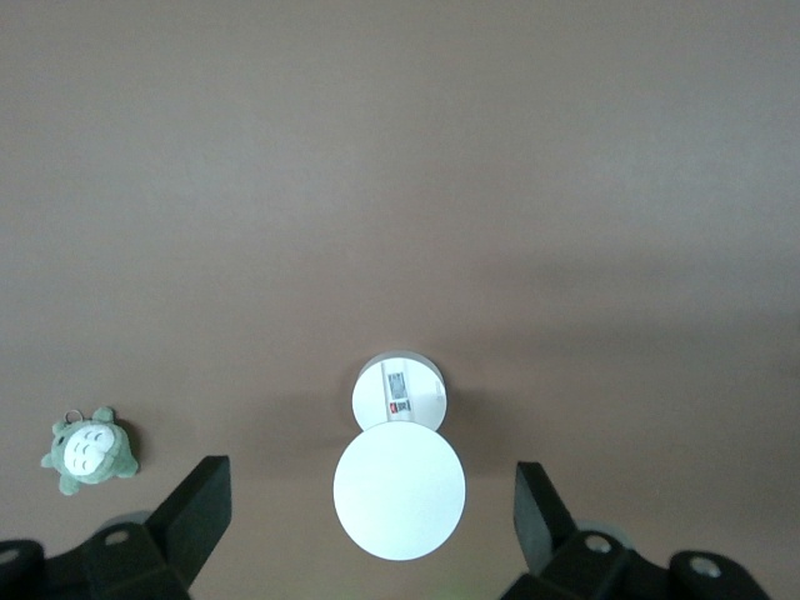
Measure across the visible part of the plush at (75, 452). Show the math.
True size ≈ 11.5 cm
Edges: (42, 462), (127, 437)
Apparent size = √((127 − 42)² + (462 − 437)²) = 89 px
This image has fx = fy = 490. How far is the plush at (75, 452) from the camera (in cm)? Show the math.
Depth = focal length × true size ÷ apparent size = 490 × 11.5 ÷ 89 = 63.3 cm
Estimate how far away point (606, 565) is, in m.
0.097
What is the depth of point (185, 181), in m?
0.594
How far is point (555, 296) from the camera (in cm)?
61.2
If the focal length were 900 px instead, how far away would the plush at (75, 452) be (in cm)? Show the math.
Depth = focal length × true size ÷ apparent size = 900 × 11.5 ÷ 89 = 116.3 cm
